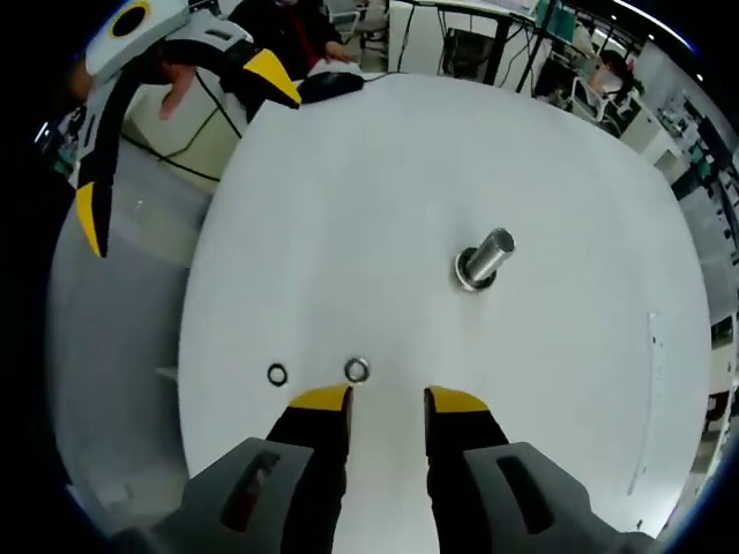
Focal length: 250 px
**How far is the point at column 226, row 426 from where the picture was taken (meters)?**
approximately 0.155m

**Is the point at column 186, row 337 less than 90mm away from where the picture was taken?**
no

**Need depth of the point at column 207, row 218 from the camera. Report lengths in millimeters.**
approximately 221mm

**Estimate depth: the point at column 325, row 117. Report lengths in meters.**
approximately 0.269m

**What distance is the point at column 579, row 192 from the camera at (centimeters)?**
approximately 23.2cm

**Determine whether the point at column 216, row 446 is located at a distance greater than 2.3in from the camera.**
yes

